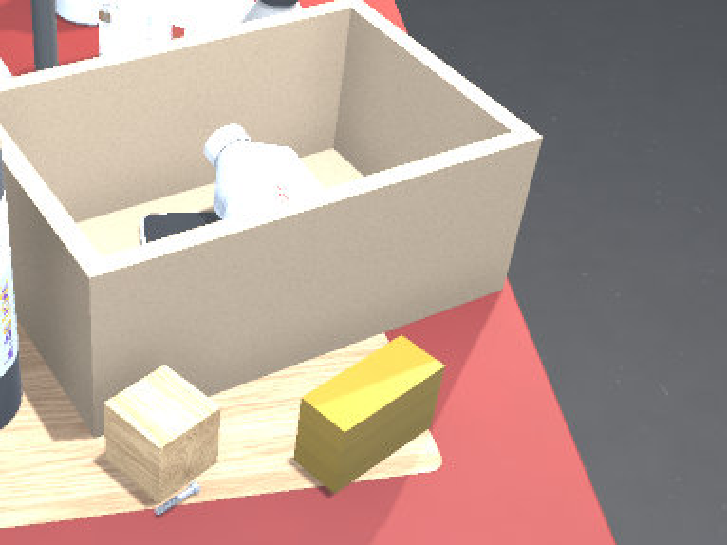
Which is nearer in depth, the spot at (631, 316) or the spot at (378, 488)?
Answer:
spot at (378, 488)
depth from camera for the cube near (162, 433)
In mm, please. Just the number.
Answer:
636
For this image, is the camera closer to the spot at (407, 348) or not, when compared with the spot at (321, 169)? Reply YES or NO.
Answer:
YES
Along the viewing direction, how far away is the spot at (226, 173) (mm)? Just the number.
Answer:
776
